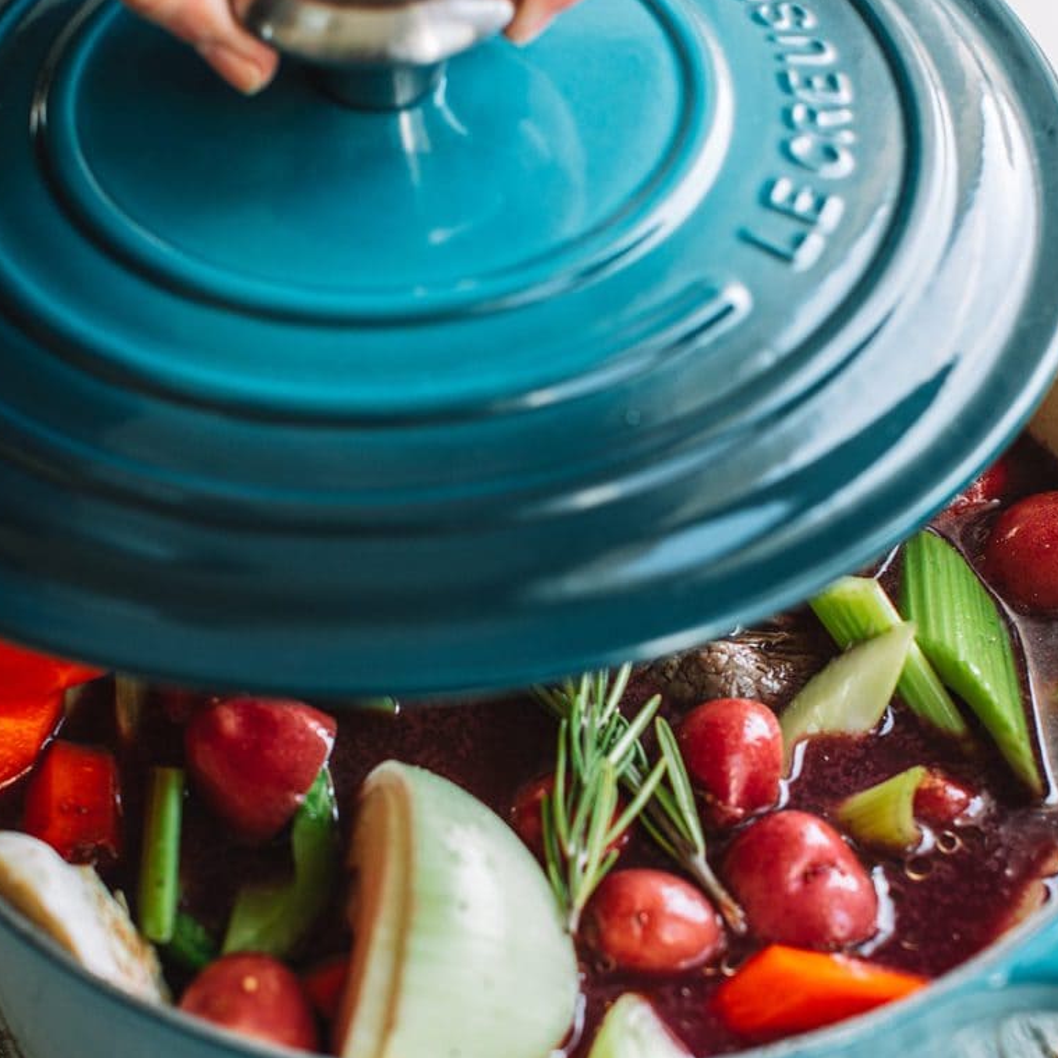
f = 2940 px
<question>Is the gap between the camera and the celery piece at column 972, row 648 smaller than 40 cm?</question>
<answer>no</answer>
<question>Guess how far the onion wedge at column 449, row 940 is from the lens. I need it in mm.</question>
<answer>~558 mm</answer>
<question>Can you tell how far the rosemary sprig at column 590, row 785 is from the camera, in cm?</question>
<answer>~60.0 cm</answer>
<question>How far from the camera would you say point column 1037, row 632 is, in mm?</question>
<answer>~661 mm</answer>
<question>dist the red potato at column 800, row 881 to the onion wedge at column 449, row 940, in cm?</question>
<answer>~7.9 cm</answer>
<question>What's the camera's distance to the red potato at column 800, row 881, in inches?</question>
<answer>~23.3 in</answer>
